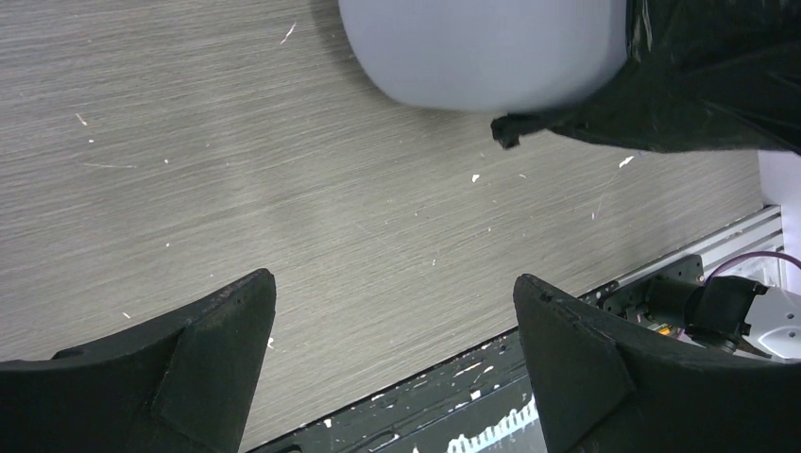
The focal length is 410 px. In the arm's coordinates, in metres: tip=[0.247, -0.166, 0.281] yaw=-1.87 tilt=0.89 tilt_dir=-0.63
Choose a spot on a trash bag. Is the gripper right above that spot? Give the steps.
Trash bag: at (702, 93)
Spot straight below the gripper: (296, 235)
Error right in the image ≈ 0.144 m
Error up in the image ≈ 0.078 m
Image right, in the arm's axes = (cos(yaw), sin(yaw)) = (cos(-1.87), sin(-1.87)) = (-0.295, -0.956)
Image up, in the arm's axes = (-sin(yaw), cos(yaw)) = (0.956, -0.295)
Move = error right × image right + error up × image up = 0.144 × (-0.295, -0.956) + 0.078 × (0.956, -0.295) = (0.032, -0.161) m
Target = tip + move = (0.247, -0.166) + (0.032, -0.161) = (0.279, -0.327) m
Distance to move = √(0.032² + (-0.161)²) = 0.164 m
Lined up (within 0.02 m)? 0.164 ≥ 0.02, so no
